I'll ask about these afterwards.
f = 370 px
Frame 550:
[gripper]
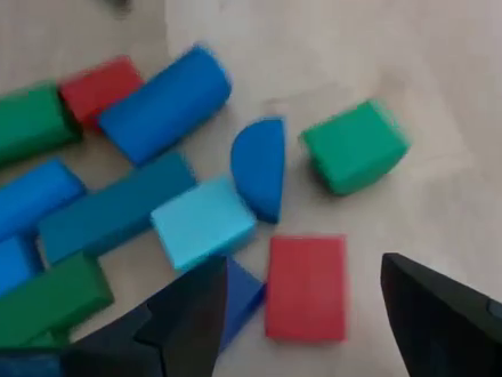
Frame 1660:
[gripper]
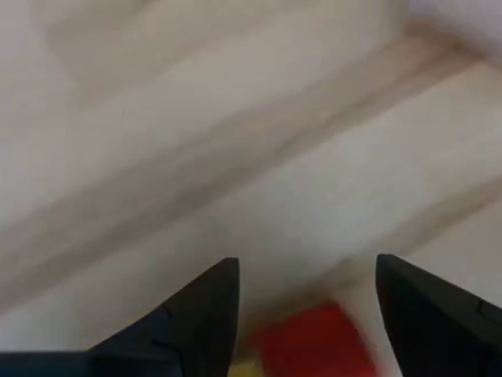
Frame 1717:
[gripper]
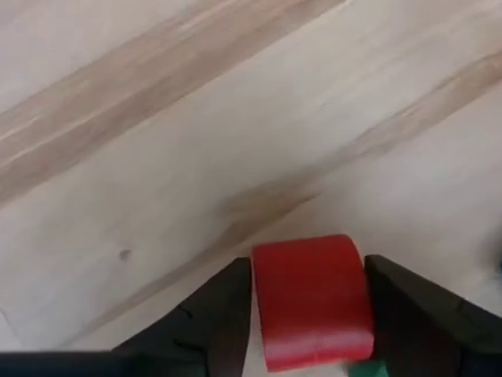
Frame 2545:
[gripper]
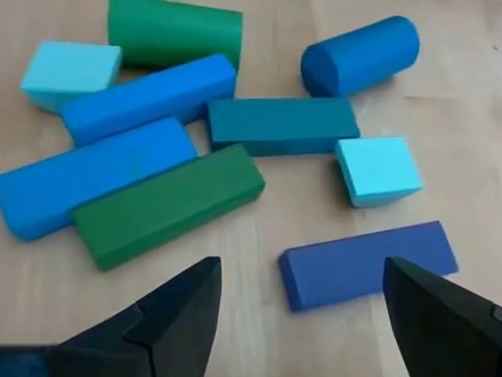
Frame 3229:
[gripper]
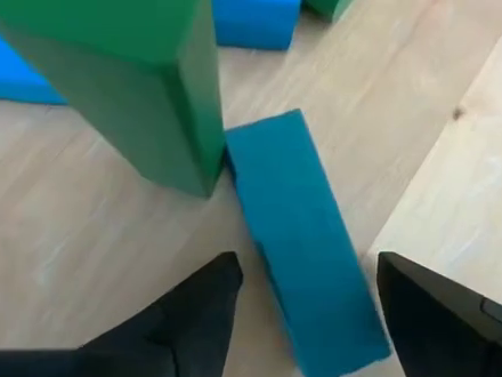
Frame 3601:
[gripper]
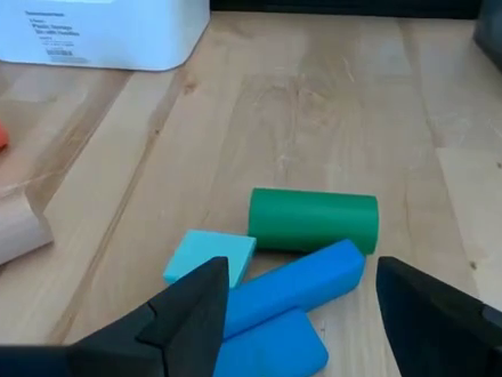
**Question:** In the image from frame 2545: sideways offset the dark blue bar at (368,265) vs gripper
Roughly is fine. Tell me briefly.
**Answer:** About 3 cm to the right, I think.

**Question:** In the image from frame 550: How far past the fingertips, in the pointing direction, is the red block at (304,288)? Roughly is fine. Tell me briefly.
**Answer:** 2 cm in the pointing direction.

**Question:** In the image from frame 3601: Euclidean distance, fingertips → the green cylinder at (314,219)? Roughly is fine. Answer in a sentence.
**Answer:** I'd put it at 7 cm.

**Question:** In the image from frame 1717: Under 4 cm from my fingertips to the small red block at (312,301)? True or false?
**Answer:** true

